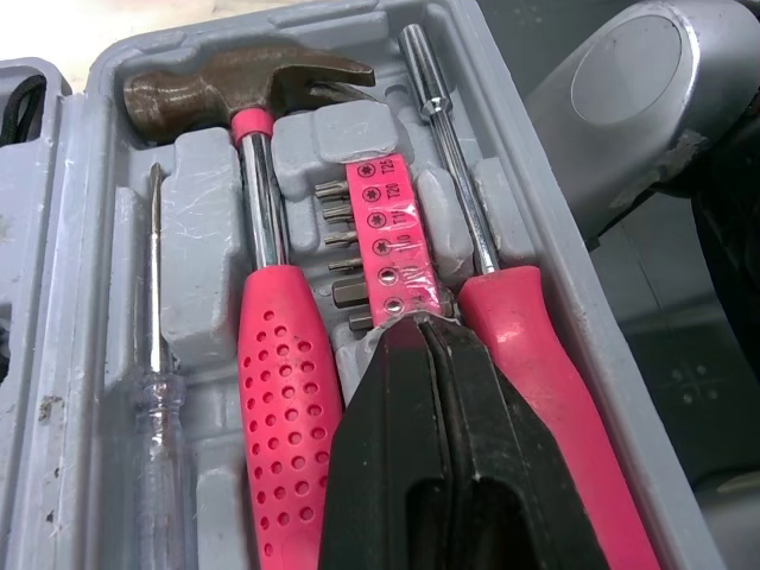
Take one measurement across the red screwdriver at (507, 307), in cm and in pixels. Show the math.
True size ≈ 1.8 cm
Endpoints: (468, 324), (541, 293)
Size in pixels = √((541 − 468)² + (324 − 293)²) = 79 px
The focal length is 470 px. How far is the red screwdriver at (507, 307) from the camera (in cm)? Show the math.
Depth = focal length × true size ÷ size in pixels = 470 × 1.8 ÷ 79 = 10.7 cm
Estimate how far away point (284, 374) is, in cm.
10.2
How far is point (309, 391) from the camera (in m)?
0.10
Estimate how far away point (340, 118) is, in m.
0.13
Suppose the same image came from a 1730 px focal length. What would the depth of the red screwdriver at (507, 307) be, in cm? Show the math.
Depth = focal length × true size ÷ size in pixels = 1730 × 1.8 ÷ 79 = 39.4 cm
